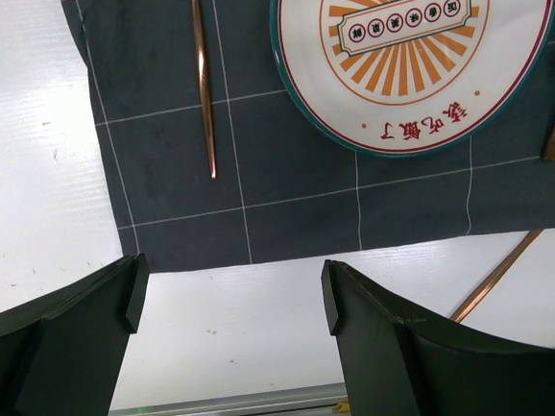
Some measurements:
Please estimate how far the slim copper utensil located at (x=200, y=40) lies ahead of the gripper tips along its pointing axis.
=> approx. 19.9 cm
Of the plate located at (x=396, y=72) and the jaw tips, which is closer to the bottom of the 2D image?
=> the jaw tips
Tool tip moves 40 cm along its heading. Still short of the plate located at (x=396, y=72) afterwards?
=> no
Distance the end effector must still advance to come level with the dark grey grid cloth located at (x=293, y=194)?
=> approx. 14.1 cm
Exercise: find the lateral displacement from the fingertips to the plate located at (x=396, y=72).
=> right: 11.8 cm
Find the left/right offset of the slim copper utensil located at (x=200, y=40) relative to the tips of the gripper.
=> left: 3.1 cm
